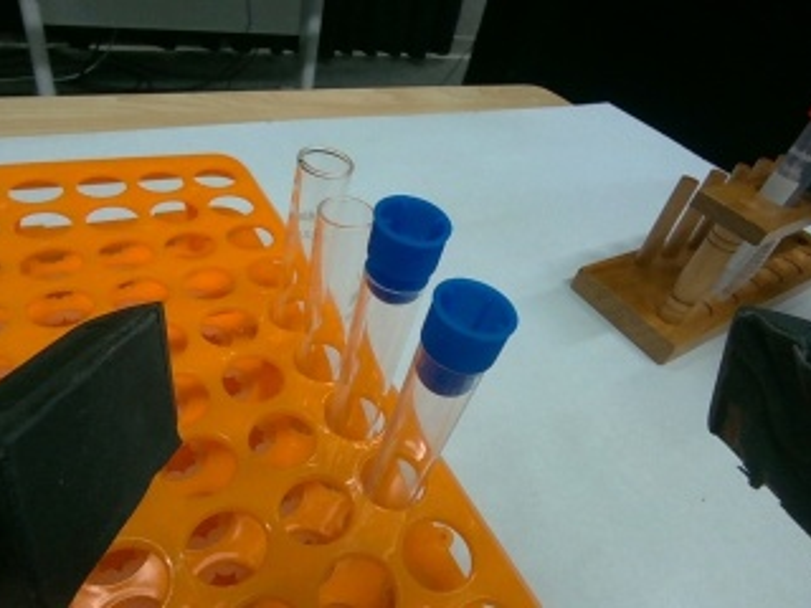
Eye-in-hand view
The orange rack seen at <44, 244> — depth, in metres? Around 0.185 metres.
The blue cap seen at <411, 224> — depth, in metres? Around 0.114 metres.
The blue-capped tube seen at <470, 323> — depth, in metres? Around 0.101 metres.
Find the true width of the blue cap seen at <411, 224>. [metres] Around 0.014 metres.
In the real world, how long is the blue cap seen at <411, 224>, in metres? Around 0.020 metres.
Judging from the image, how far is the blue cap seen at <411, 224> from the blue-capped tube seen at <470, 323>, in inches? Around 1.0 inches.
